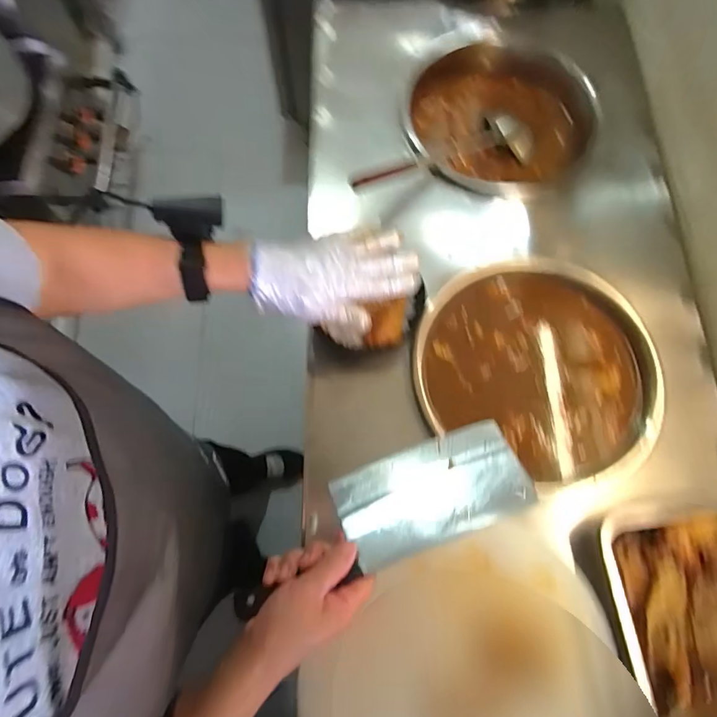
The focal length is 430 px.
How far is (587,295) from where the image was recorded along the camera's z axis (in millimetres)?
656

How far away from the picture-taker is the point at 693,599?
515 mm

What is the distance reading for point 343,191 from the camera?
0.743 m

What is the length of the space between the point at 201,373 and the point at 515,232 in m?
0.871

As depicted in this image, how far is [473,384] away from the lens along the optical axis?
2.049 ft

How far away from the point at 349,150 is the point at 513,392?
49.0 centimetres

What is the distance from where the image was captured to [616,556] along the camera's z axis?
534 mm

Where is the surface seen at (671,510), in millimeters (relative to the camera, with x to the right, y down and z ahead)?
(402, 195, 548)

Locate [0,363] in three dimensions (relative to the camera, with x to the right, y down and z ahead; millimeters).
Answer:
(-200, 3, 239)

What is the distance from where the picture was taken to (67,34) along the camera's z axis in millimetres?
1476

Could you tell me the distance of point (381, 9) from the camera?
0.827 m

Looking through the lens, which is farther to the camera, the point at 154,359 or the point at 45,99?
the point at 45,99

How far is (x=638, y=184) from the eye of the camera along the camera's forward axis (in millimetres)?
900

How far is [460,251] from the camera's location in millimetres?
793

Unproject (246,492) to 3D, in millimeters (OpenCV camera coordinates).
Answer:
(-331, 394, 1255)

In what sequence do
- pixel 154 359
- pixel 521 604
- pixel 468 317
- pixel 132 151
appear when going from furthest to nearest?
pixel 132 151
pixel 154 359
pixel 468 317
pixel 521 604

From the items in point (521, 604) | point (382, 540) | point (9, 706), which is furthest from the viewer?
point (521, 604)

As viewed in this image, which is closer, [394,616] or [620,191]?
[394,616]

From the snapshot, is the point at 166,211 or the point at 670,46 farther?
the point at 670,46

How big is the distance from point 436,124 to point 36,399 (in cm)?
82.6

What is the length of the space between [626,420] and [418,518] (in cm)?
38.5

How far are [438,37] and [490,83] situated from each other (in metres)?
0.130

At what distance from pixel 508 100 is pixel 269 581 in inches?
35.26
